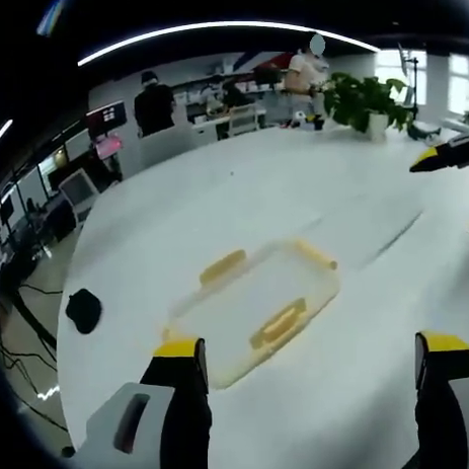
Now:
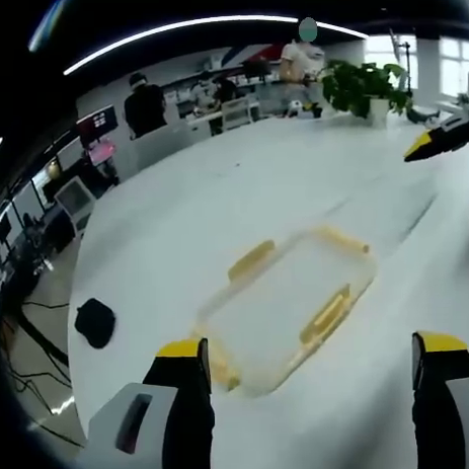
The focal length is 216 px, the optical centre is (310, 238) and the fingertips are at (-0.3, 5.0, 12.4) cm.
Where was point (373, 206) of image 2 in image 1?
[352, 222]
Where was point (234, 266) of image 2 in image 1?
[206, 271]
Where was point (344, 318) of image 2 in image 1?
[300, 330]
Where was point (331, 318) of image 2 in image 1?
[283, 329]
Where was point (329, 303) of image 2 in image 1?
[280, 314]
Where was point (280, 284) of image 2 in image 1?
[246, 291]
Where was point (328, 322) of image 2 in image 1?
[280, 333]
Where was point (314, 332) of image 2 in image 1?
[265, 340]
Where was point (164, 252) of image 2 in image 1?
[152, 252]
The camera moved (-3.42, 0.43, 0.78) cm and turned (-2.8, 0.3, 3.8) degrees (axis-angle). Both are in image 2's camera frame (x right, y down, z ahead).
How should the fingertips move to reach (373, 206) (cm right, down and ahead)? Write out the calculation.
In image 1: (352, 222)
Lens distortion: too large to triangulate
Depth by eye ≈ 31.0 cm
Right of the camera ≈ 9.4 cm
Down from the camera ≈ -4.8 cm
Offset = (right, down, depth) - fingertips = (9.4, -4.8, 31.0) - (-0.3, 5.0, 12.4) = (9.7, -9.8, 18.6) cm
Is that point where the fingertips would close? no
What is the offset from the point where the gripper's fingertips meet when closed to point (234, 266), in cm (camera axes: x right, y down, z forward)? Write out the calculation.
In image 1: (206, 271)
Lens distortion: too large to triangulate
Depth by eye ≈ 19.5 cm
Right of the camera ≈ -7.2 cm
Down from the camera ≈ 2.7 cm
Offset = (right, down, depth) - fingertips = (-7.2, 2.7, 19.5) - (-0.3, 5.0, 12.4) = (-6.9, -2.3, 7.1) cm
Is that point where the fingertips would close? no
